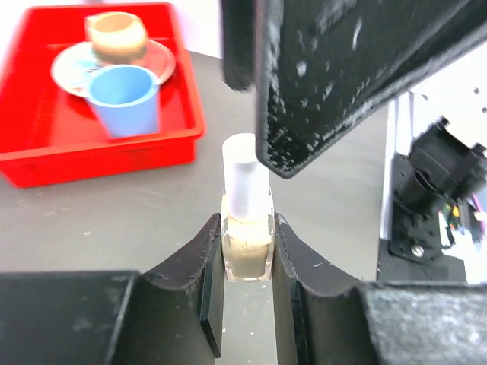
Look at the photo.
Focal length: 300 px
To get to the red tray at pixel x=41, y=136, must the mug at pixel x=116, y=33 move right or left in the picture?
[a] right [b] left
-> b
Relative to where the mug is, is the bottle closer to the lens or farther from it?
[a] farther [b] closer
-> b
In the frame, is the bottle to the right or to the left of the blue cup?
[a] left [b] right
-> b
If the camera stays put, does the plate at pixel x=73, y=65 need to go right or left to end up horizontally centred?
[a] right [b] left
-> a
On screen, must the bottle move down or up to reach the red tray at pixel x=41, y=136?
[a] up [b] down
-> a
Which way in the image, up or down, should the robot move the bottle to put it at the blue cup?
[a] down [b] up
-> b
